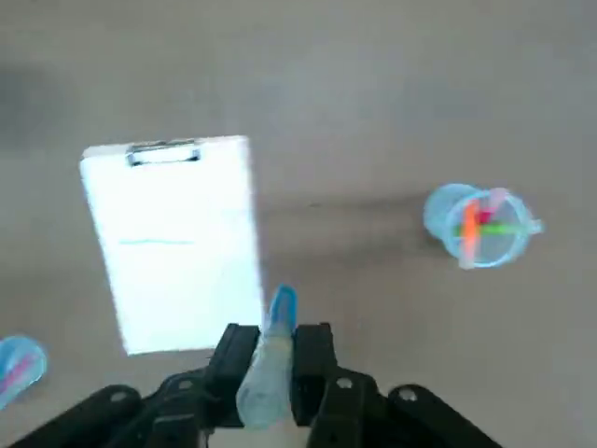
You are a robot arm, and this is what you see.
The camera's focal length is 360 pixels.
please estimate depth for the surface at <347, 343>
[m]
0.546 m from the camera.
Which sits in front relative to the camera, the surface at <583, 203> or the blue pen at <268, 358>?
That's the blue pen at <268, 358>.
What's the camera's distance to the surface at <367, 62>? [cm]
It's about 44.9 cm away.
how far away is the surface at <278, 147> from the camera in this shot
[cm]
Around 47.6 cm.
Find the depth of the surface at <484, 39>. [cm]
The surface at <484, 39> sits about 44.1 cm away.
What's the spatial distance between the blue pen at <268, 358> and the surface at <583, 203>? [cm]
I get 54.8 cm.
